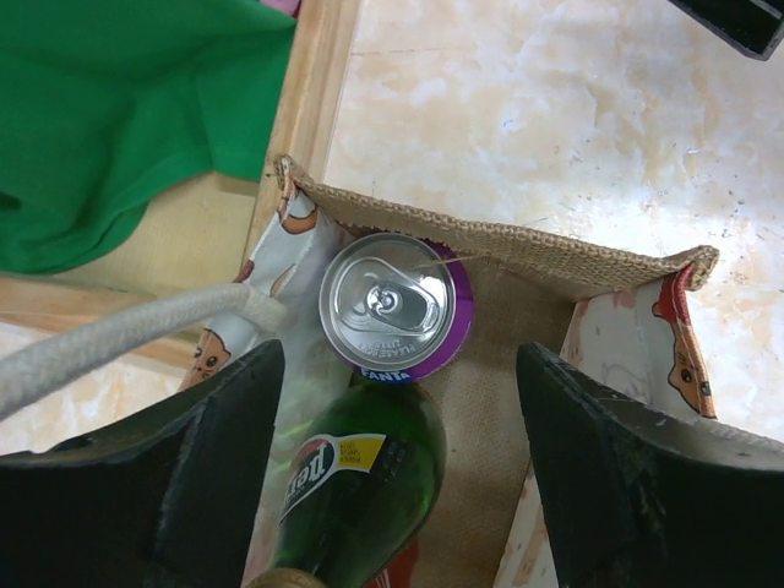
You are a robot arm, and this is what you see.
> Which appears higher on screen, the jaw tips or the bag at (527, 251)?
The bag at (527, 251) is higher in the picture.
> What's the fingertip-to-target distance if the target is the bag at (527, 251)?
Close to 5.3 centimeters.
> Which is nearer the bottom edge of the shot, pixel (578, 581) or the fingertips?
Pixel (578, 581) is nearer the bottom of the shot than the fingertips.
